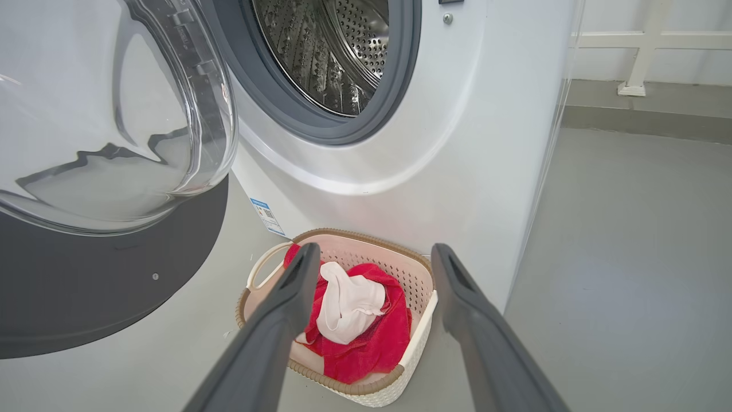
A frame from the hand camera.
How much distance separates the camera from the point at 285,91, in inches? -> Approx. 20.4in.
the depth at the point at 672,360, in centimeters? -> Approx. 39.1cm.
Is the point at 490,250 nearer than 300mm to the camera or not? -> No.
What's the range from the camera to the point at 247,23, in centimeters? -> Approx. 47.2cm.
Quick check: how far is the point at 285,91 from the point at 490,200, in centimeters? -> Approx. 39.6cm.
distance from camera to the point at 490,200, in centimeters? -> Approx. 33.8cm.
